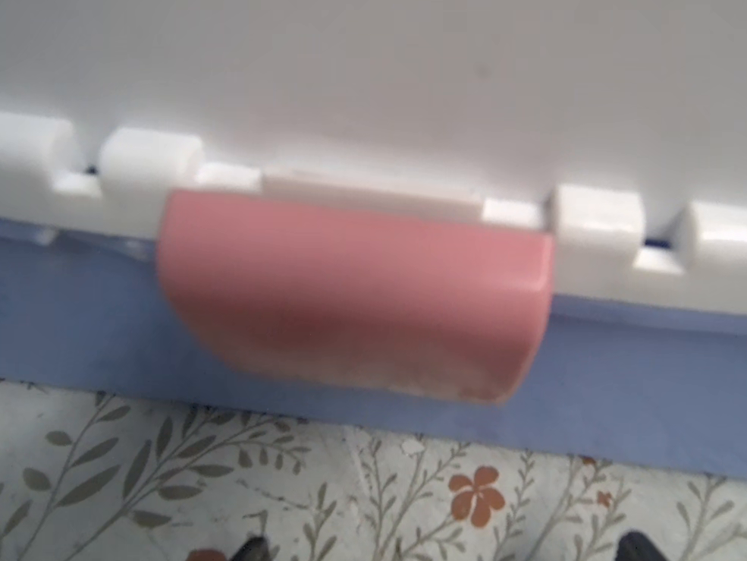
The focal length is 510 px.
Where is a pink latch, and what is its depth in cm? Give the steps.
Location: (354, 297)
Edge pixels: (157, 273), (547, 322)
Span in the image = √((547 - 157)² + (322 - 273)²) = 393 px
Actual span ≈ 4.7 cm
Distance = focal length × actual span / span in the image = 510 × 4.7 / 393 = 6.1 cm
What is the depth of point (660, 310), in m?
0.076
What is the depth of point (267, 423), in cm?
13.4
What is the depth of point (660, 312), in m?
0.077
